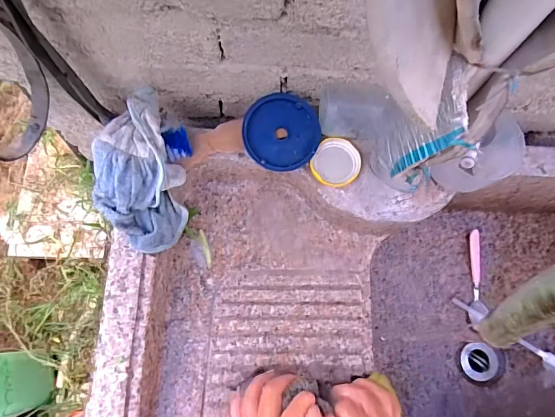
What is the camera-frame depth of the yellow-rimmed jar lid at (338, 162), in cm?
44.4
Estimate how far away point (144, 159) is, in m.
0.391
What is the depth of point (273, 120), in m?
0.435
